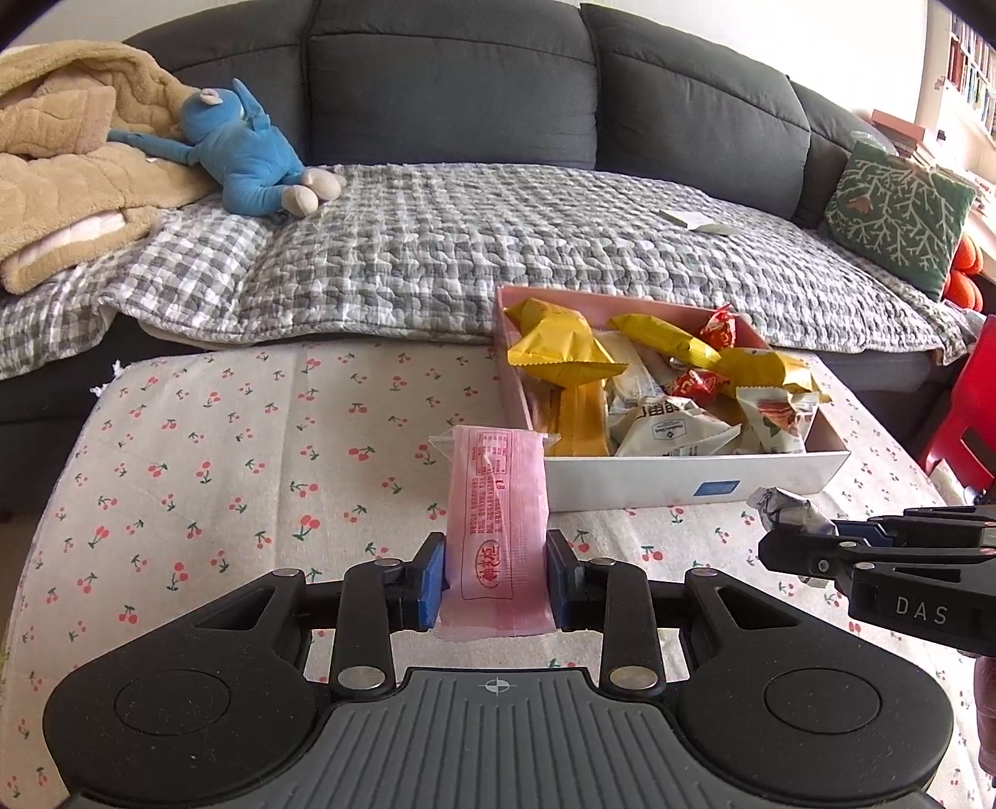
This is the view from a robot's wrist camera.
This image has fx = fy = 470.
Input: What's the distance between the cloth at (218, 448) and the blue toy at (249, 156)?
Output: 479 millimetres
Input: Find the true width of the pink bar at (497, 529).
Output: 29 millimetres
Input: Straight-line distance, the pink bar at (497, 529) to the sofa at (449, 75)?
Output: 857 millimetres
